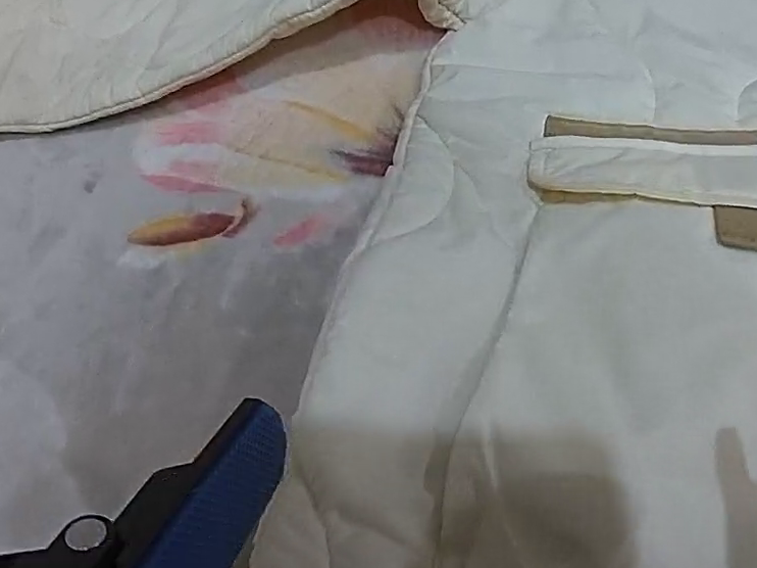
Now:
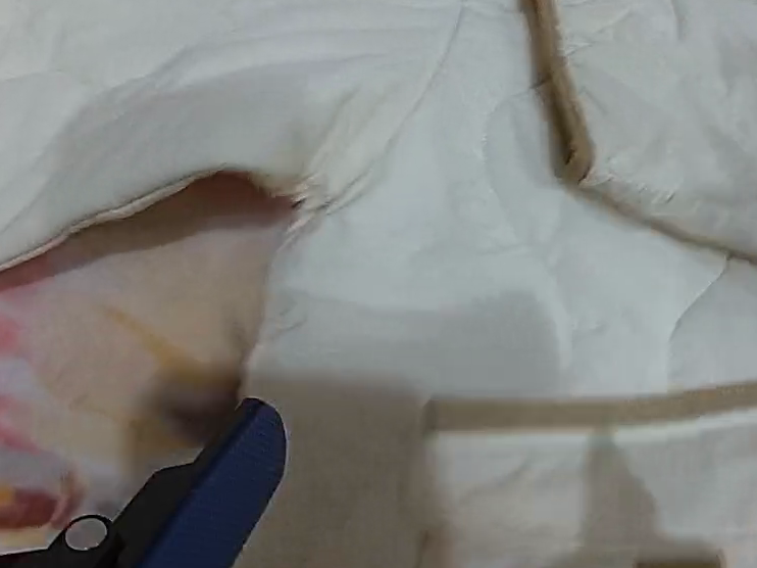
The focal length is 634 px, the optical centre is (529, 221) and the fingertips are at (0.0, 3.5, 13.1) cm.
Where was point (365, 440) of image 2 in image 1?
[495, 142]
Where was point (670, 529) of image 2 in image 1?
[742, 193]
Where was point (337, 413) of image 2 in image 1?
[473, 129]
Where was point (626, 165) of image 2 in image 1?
out of view
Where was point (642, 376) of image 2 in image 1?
[715, 117]
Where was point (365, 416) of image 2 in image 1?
[493, 127]
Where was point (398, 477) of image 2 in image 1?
[519, 160]
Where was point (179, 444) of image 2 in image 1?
[348, 178]
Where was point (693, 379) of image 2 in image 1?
out of view
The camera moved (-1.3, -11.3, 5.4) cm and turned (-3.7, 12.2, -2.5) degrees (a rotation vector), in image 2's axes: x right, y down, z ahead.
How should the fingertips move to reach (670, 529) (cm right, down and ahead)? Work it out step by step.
In image 1: (742, 193)
Lens distortion: too large to triangulate
Depth by eye ≈ 17.3 cm
Right of the camera ≈ 4.3 cm
Down from the camera ≈ 9.4 cm
Offset = (right, down, depth) − fingertips = (4.3, 9.4, 17.3) − (0.0, 3.5, 13.1) = (4.3, 5.9, 4.2) cm
Between the fingers? no
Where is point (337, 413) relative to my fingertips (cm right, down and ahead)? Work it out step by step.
In image 1: (473, 129)
Lens distortion: large, but it mostly cancels out here
With the camera's turn undone = (473, 129) rotated by (3.7, -12.2, 2.5) degrees = (336, 76)
Disparity in y = 76 − 413 = -337 px
Pixels from centre = 76 − 221 = -145 px
Depth = (focal length × move down − pixels from centre × move ahead) ÷ disparity = (634 × (-11.3) − (-145) × 5.4) ÷ (-337) = (-7164.2 − (-783)) ÷ (-337) = -6381.2 ÷ (-337) = 18.9 cm
Right of the camera ≈ -6.1 cm
Down from the camera ≈ 6.1 cm
Offset = (right, down, depth) − fingertips = (-6.1, 6.1, 18.9) − (0.0, 3.5, 13.1) = (-6.1, 2.6, 5.8) cm
Between the fingers? no
